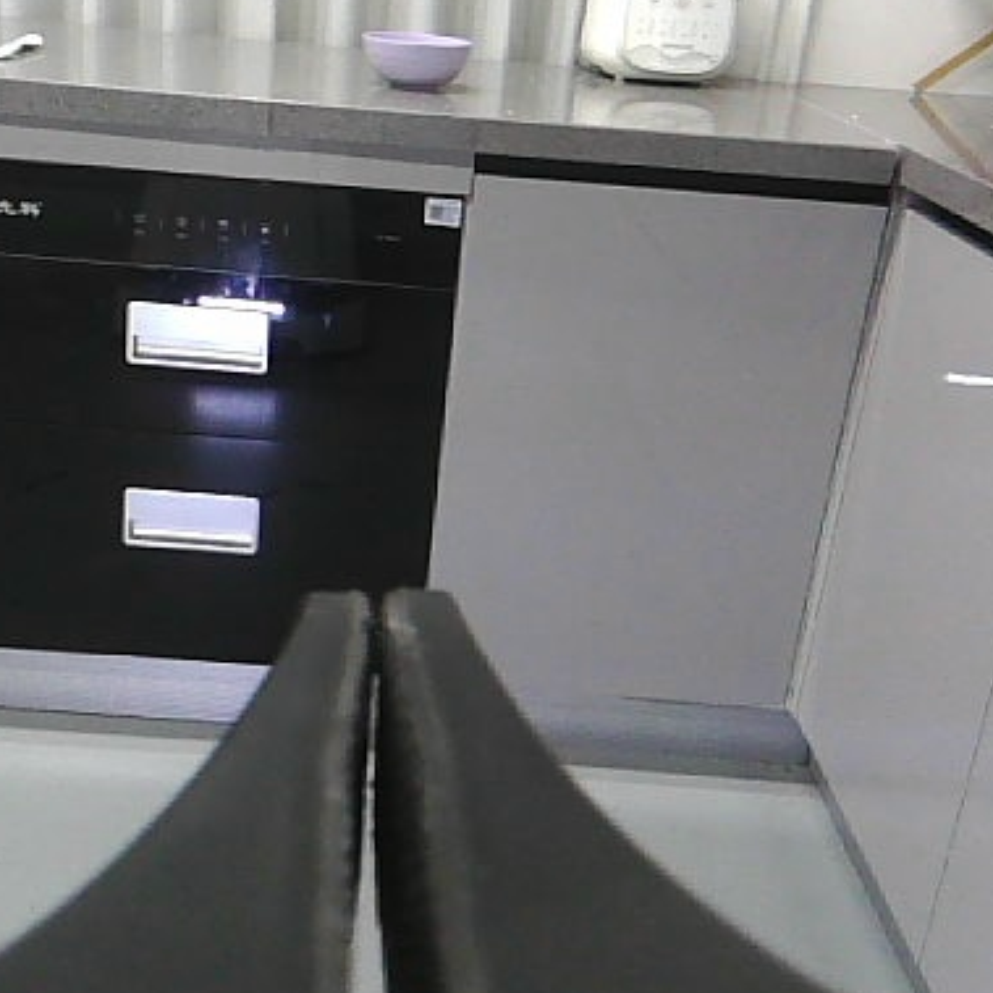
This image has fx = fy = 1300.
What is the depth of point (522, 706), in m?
1.68
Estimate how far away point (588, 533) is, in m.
1.58
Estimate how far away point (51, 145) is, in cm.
143.6
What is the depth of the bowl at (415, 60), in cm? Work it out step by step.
Actual size: about 11.2 cm
Edge pixels: (370, 60), (465, 60)
Apparent size = 465 - 370 = 95 px
Distance = focal length * actual size / apparent size = 1300 * 11.2 / 95 = 153.3 cm
